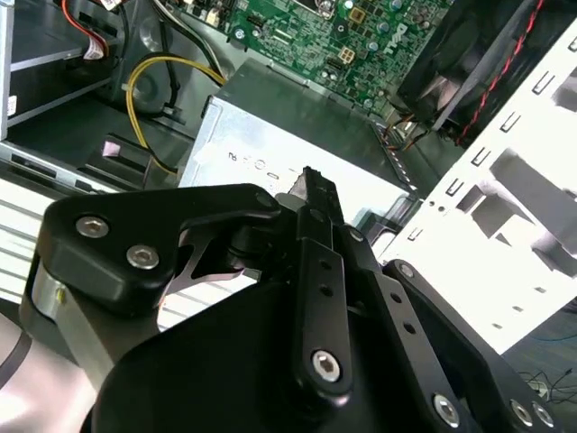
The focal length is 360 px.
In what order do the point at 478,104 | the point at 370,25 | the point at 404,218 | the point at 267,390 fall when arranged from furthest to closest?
the point at 370,25
the point at 404,218
the point at 478,104
the point at 267,390

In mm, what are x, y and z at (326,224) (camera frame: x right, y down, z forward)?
(14, 4, 124)

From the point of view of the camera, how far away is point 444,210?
0.215 metres

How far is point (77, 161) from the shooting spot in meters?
0.246

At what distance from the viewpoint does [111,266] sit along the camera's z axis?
71 millimetres

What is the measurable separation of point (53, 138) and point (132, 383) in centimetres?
26.3

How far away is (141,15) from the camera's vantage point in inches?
12.30

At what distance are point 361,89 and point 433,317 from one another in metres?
0.270

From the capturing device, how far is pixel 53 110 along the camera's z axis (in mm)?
286

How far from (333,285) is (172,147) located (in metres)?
0.288

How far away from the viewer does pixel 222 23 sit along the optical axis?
30.4 centimetres

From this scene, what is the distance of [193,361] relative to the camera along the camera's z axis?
0.063 meters

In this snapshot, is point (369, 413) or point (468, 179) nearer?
point (369, 413)

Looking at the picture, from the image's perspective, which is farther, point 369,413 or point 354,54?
point 354,54

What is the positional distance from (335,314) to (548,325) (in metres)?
2.046

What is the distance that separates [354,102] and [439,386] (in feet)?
0.995

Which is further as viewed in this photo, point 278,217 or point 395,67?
point 395,67

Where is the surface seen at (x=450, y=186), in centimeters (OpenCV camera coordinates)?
(9.5, -1.6, 20.7)

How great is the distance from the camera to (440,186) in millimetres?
207

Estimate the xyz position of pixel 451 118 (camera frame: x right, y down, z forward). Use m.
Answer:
(0.092, -0.054, 0.201)

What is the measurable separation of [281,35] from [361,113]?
4.12 inches

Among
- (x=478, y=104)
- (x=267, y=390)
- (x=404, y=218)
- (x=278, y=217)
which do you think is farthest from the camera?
(x=404, y=218)

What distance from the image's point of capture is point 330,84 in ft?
1.080
